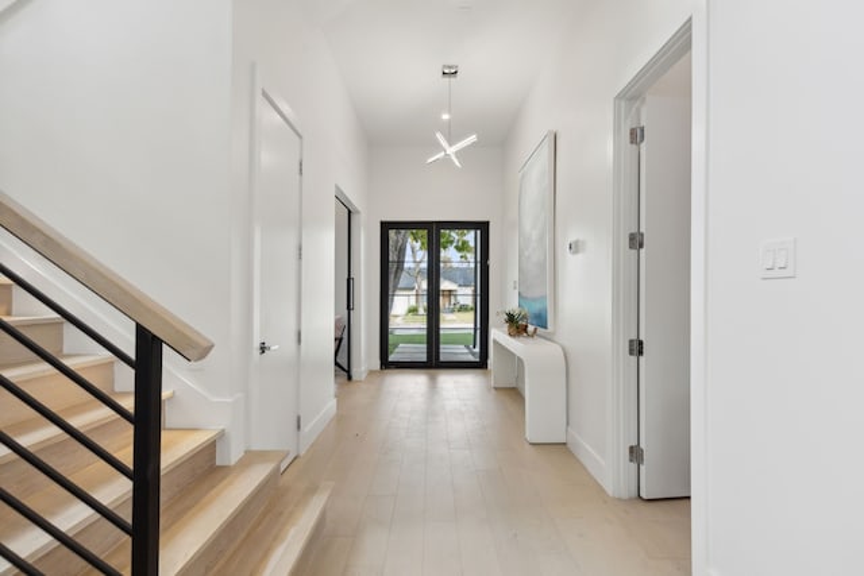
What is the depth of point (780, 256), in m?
1.519
